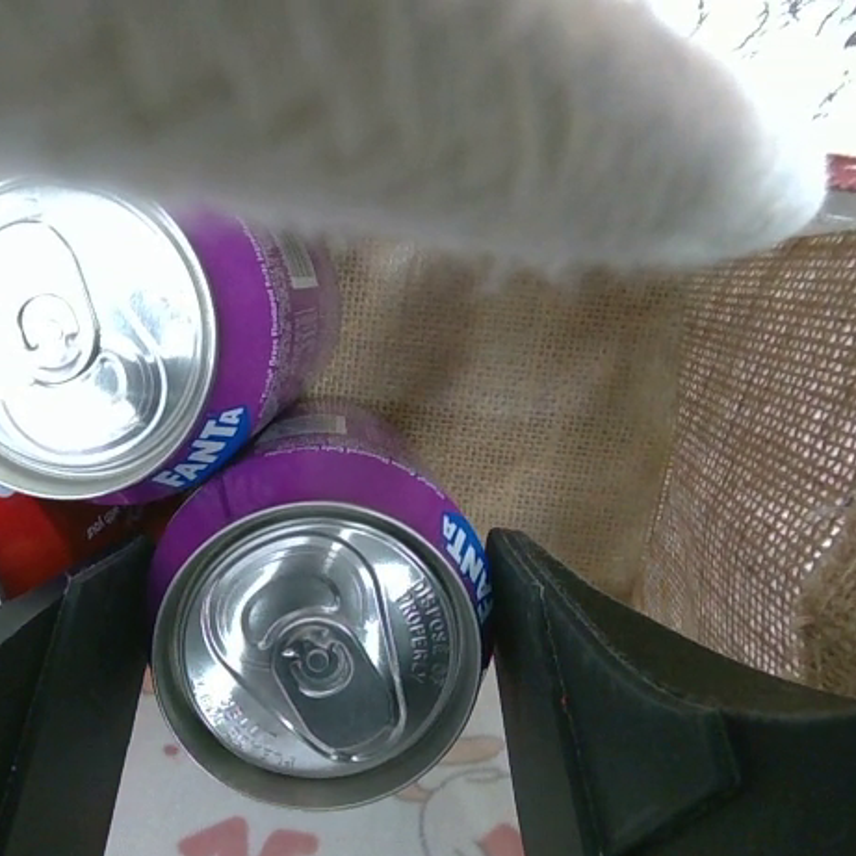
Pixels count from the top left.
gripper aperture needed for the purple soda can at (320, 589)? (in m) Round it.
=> 0.06 m
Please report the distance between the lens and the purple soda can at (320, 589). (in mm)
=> 112 mm
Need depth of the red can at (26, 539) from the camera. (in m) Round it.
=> 0.13 m
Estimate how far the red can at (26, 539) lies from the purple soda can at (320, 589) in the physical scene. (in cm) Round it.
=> 6 cm
